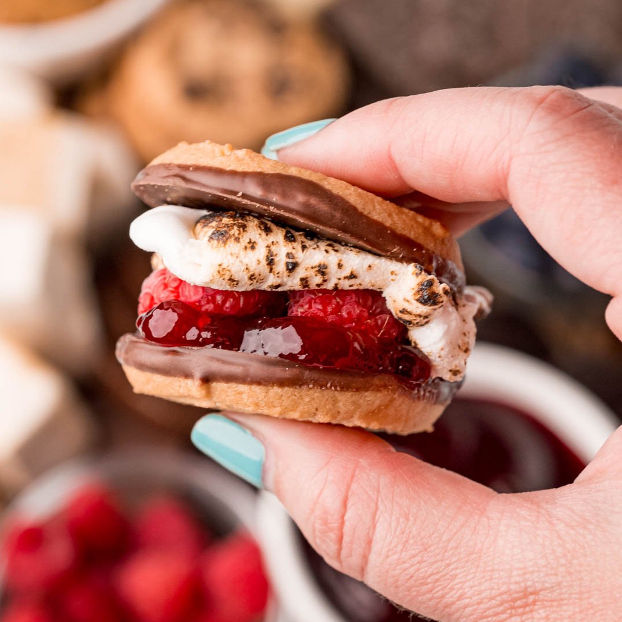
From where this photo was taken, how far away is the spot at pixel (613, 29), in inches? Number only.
16.2
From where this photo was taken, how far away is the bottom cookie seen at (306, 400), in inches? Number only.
9.1
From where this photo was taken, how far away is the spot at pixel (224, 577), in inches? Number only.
14.3
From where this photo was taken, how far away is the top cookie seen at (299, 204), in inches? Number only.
9.0
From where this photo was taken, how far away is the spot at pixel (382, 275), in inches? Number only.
9.6
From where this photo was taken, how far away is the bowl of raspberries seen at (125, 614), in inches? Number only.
14.4
